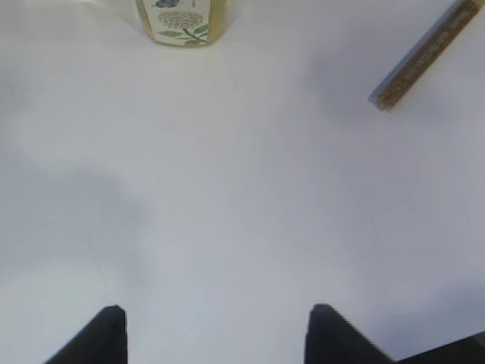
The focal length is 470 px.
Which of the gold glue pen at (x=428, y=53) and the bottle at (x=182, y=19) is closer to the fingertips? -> bottle
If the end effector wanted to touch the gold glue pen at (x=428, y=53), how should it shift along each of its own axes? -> 15.1 cm to the right, 5.9 cm up, 25.2 cm forward
